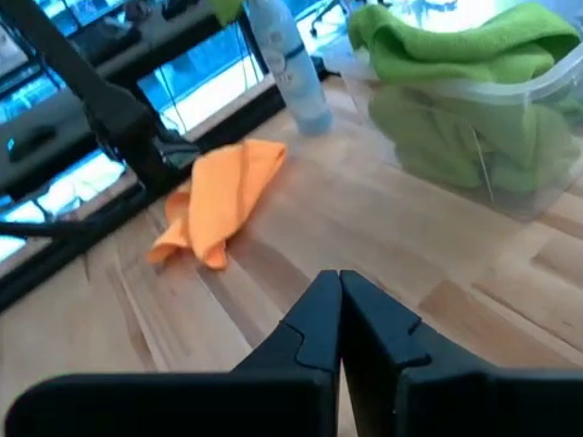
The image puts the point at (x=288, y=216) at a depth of 518 millimeters.
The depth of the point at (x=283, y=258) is 466 millimeters.
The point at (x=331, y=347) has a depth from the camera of 65 millimeters.
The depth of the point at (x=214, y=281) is 485 millimeters.
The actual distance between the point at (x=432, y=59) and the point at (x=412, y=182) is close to 180 millimeters.
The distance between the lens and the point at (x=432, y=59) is 311 millimeters.
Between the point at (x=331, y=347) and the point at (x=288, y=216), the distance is 453 millimeters.
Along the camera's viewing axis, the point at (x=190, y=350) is 423 millimeters out.
